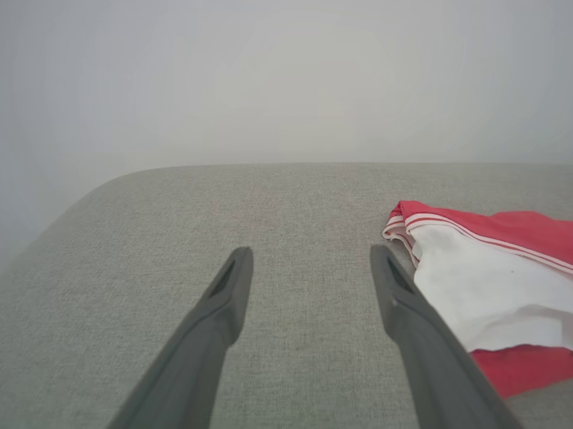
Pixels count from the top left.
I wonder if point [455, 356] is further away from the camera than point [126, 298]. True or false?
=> false
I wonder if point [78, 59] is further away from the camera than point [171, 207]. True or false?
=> true
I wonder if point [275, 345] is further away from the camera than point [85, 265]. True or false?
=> false
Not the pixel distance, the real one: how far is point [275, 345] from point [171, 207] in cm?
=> 22.7
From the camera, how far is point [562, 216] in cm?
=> 27.1
